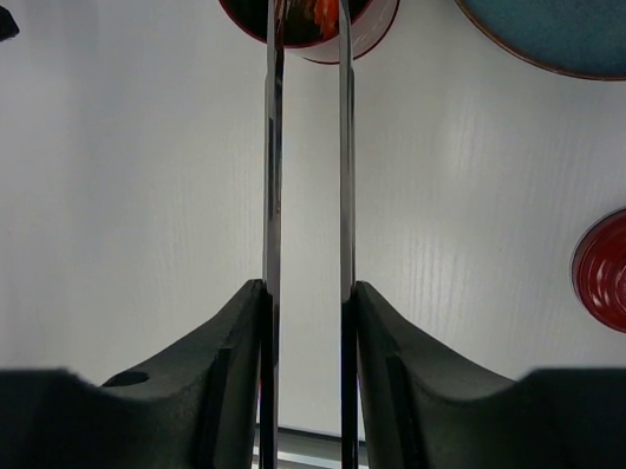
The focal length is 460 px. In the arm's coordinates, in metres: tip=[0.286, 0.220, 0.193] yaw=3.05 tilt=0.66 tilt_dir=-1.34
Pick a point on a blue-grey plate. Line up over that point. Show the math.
Blue-grey plate: pixel (594, 11)
Where the gripper would land: (376, 196)
Error right in the picture ≈ 0.120 m
Error up in the picture ≈ 0.110 m
Picture right, in the arm's axes = (cos(yaw), sin(yaw)) = (cos(3.05), sin(3.05)) = (-0.996, 0.091)
Picture up, in the arm's axes = (-sin(yaw), cos(yaw)) = (-0.091, -0.996)
Move = error right · picture right + error up · picture up = 0.120 · (-0.996, 0.091) + 0.110 · (-0.091, -0.996) = (-0.130, -0.099) m
Target = tip + move = (0.286, 0.220) + (-0.130, -0.099) = (0.156, 0.121) m
Distance to move = √((-0.130)² + (-0.099)²) = 0.163 m
Lined up before the move (within 0.02 m)? 0.163 ≥ 0.02, so no
